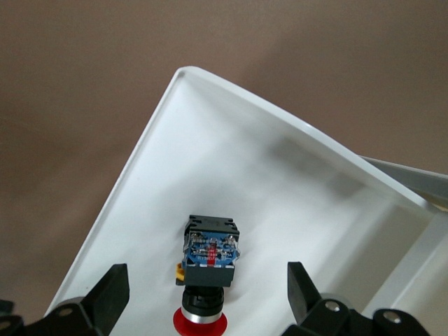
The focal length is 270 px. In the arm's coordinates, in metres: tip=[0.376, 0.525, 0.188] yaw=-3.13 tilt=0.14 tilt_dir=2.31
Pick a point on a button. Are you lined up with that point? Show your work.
Button: at (207, 273)
Spot straight below the gripper: (207, 258)
Gap right in the image ~ 0.000 m
Gap up in the image ~ -0.010 m
Image right, in the arm's axes = (cos(yaw), sin(yaw)) = (cos(-3.13), sin(-3.13)) = (-1.000, -0.012)
Image up, in the arm's axes = (-sin(yaw), cos(yaw)) = (0.012, -1.000)
Move = gap right * image right + gap up * image up = 0.000 * (-1.000, -0.012) + (-0.010) * (0.012, -1.000) = (0.000, 0.010) m
New position = tip + move = (0.376, 0.525) + (0.000, 0.010) = (0.376, 0.535) m
Length of the move = sqrt(0.000**2 + 0.010**2) = 0.010 m
Lined up (within 0.02 m)? 0.010 < 0.02, so yes
